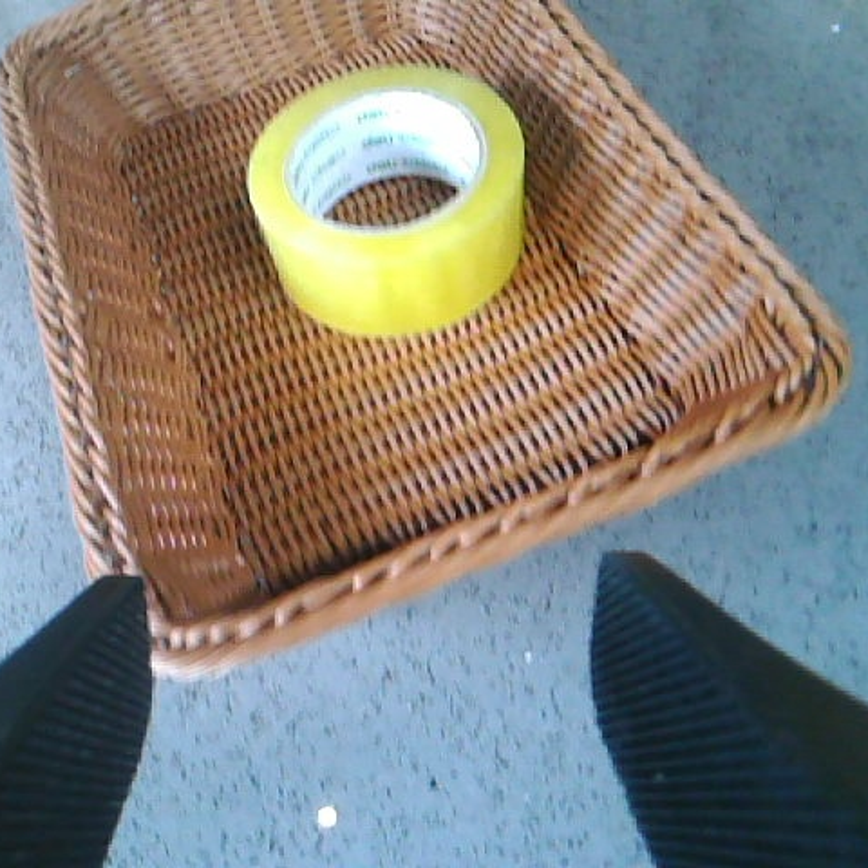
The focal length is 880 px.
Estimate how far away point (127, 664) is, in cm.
10.3
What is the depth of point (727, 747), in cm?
8.1
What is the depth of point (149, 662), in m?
0.111
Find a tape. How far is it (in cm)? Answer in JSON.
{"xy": [389, 122], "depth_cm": 38.3}
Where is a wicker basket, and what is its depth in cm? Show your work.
Position in the image: (297, 474)
Endpoints: (51, 377), (672, 135)
Apparent span = √((672 - 51)² + (377 - 135)²) = 666 px
Real span ≈ 23.9 cm
Depth = focal length · real span / apparent span = 880 · 23.9 / 666 = 31.6 cm
